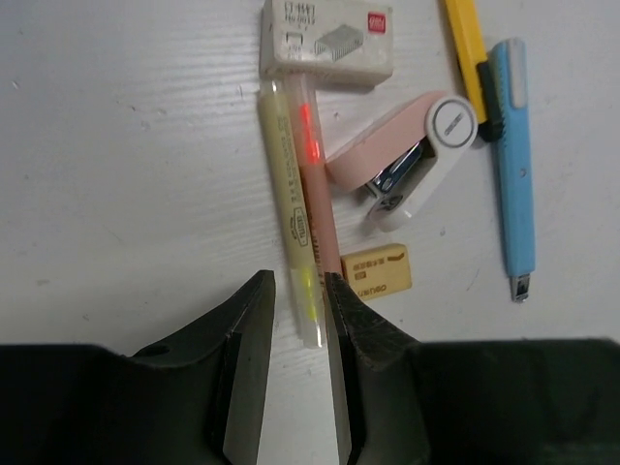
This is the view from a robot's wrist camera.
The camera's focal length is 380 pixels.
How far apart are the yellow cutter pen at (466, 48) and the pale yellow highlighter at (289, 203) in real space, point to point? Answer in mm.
118 mm

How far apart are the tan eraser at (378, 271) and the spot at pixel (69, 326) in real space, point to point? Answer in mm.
132 mm

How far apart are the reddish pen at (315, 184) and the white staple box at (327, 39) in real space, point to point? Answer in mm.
60 mm

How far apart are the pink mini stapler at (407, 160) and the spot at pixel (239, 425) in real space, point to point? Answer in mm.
127 mm

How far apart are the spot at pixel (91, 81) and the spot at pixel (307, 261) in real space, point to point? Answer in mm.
112 mm

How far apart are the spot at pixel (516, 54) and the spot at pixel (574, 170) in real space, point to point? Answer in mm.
83 mm

